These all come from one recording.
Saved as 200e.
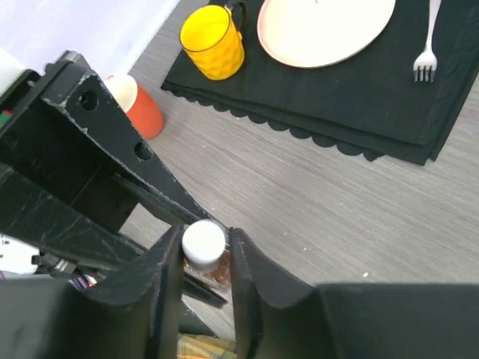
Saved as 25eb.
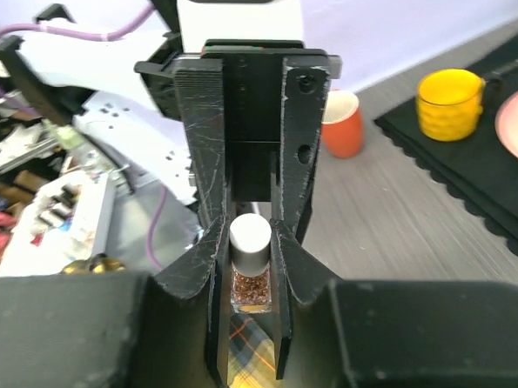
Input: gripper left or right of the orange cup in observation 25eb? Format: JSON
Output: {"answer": "left"}
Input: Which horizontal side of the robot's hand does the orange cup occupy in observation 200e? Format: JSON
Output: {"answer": "left"}
